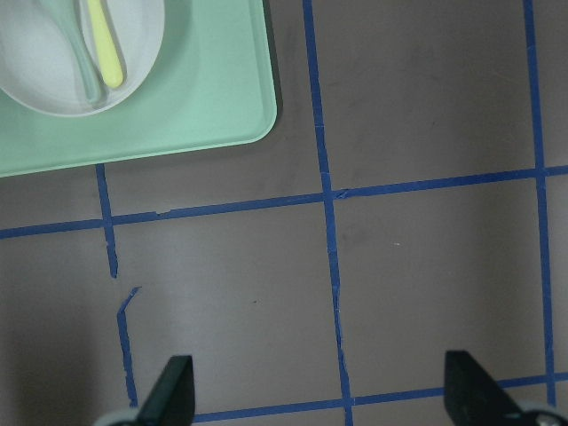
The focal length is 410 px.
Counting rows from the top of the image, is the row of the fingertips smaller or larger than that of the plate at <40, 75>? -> Larger
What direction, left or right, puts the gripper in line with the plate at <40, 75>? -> Left
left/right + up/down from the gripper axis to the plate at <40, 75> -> Left by 271 mm, up by 174 mm
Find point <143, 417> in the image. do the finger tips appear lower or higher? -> Higher
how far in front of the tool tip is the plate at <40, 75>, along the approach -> 285 mm
